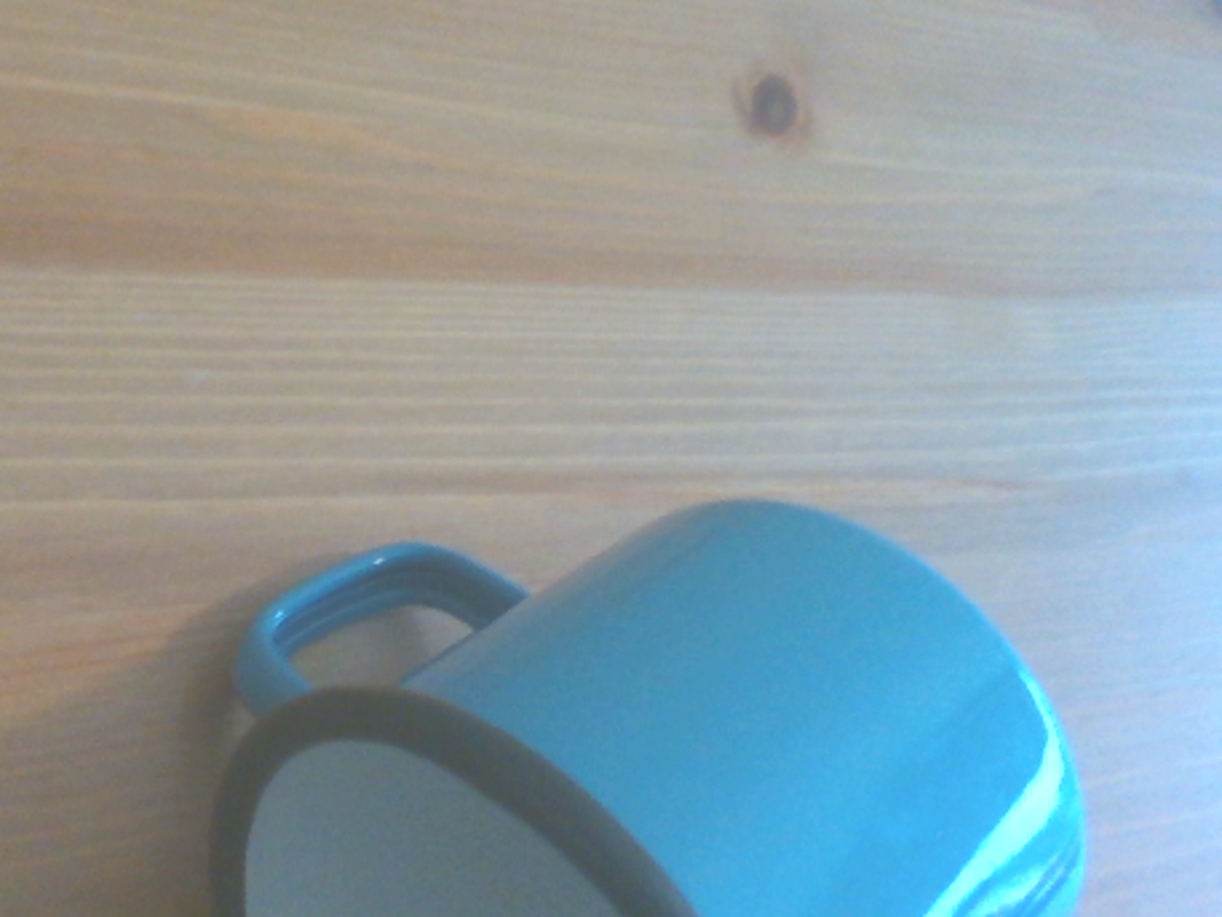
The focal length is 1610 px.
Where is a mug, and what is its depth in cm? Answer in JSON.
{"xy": [742, 773], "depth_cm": 18.1}
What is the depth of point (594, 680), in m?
0.189
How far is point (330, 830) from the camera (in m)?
0.194
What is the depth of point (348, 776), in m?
0.187
